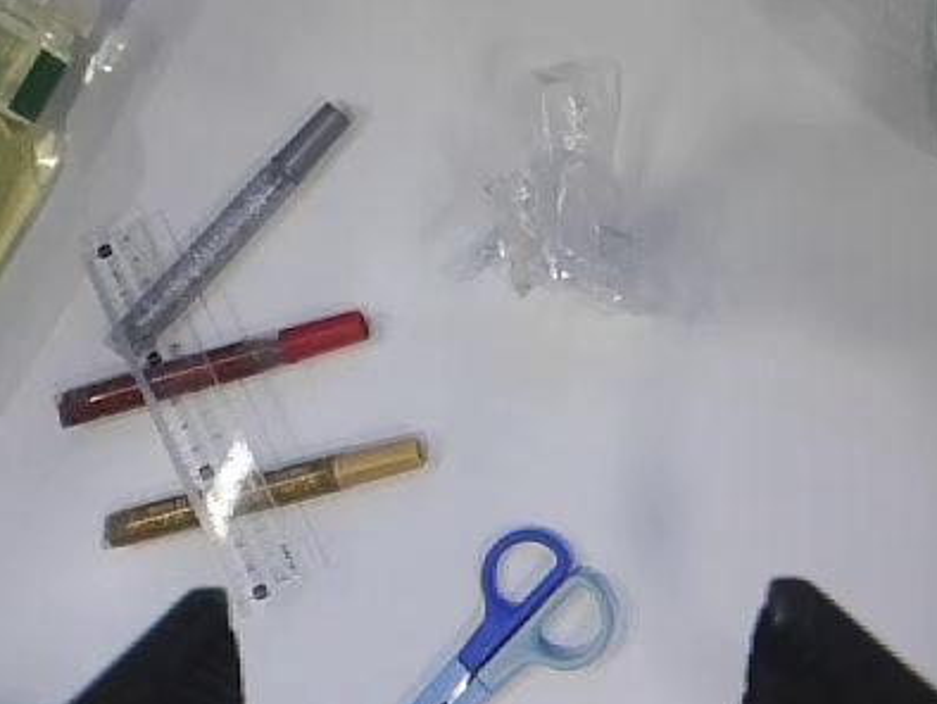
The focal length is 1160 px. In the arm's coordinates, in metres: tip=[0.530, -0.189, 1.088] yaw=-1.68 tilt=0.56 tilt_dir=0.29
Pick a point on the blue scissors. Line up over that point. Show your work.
Blue scissors: pixel (481, 667)
Where the gripper would land: (670, 511)
Offset right in the image: about -0.067 m
Offset up in the image: about -0.056 m
Image right, in the arm's axes = (cos(yaw), sin(yaw)) = (cos(-1.68), sin(-1.68)) = (-0.109, -0.994)
Image up, in the arm's axes = (-sin(yaw), cos(yaw)) = (0.994, -0.109)
Move = offset right * image right + offset up * image up = -0.067 * (-0.109, -0.994) + (-0.056) * (0.994, -0.109) = (-0.048, 0.073) m
New position = tip + move = (0.530, -0.189) + (-0.048, 0.073) = (0.482, -0.116) m
Distance to move = sqrt((-0.048)^2 + 0.073^2) = 0.087 m
Already lined up (within 0.02 m)? 0.087 >= 0.02, so no
